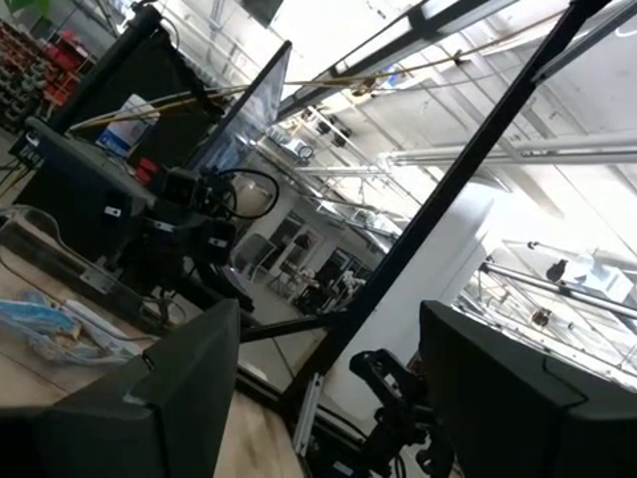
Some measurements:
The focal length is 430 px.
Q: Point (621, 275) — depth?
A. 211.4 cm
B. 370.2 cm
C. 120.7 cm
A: A
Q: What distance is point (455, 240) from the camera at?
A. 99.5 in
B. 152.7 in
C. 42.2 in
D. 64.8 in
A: A
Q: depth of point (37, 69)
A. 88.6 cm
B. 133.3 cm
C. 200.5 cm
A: C
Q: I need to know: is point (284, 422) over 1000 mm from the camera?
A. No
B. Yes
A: A
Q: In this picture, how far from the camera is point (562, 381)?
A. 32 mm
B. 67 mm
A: B
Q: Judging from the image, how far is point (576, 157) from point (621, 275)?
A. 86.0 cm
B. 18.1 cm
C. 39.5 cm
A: A
